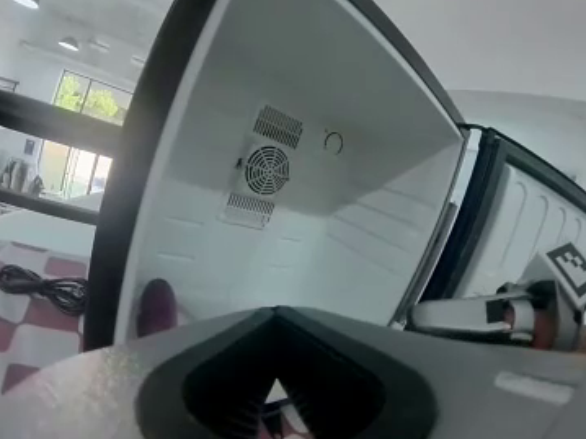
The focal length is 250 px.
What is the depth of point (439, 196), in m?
0.338
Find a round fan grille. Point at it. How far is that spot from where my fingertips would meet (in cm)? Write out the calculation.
Where the fingertips would meet: at (284, 305), depth ≈ 11.0 cm
Round fan grille: at (266, 168), depth ≈ 41.6 cm
Forward = object depth − fingertip depth = 41.6 − 11.0 = 30.6 cm
Right of the fingertips ≈ -0.9 cm
Down from the fingertips ≈ -9.3 cm
Distance = √(forward² + right² + down²) = √(30.6² + (-0.9)² + (-9.3)²) = 32.0 cm
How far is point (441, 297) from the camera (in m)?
0.306
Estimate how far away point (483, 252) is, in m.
0.296
